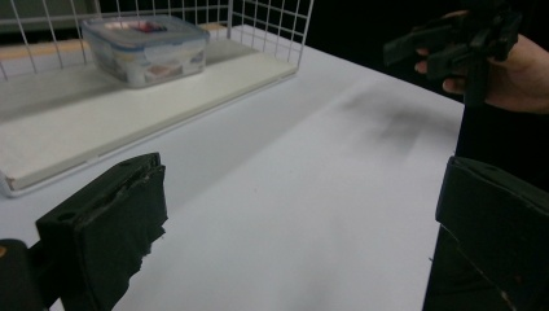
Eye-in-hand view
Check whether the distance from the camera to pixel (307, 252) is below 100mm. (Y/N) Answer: N
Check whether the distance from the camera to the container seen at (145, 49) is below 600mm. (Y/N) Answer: Y
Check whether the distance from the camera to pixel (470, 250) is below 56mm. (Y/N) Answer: N
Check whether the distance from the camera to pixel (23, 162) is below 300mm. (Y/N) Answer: Y
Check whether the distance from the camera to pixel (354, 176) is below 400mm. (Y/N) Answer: Y
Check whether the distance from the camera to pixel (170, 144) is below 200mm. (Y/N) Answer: N
